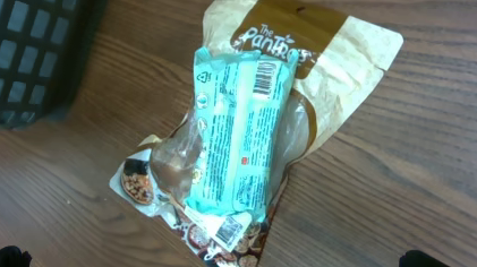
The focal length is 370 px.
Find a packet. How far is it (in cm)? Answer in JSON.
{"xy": [256, 20], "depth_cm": 28.7}
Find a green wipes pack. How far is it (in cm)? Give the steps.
Pixel: (244, 79)
Edge pixels: (225, 214), (247, 53)
Size in the image = sqrt((247 - 225)^2 + (214 - 53)^2) = 162 px
True size ≈ 11.8 cm
Depth = focal length * true size / size in the image = 370 * 11.8 / 162 = 27.0 cm
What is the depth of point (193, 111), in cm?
29.5
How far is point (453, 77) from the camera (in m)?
0.240
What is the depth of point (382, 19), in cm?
26.5
